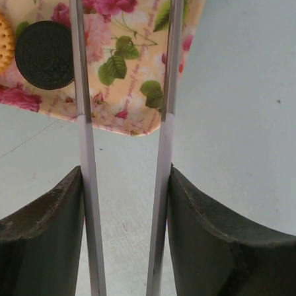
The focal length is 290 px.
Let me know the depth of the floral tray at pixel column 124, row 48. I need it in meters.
about 0.20 m

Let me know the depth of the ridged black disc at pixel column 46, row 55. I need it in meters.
about 0.19 m

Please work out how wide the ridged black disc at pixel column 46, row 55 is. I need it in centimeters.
about 4 cm

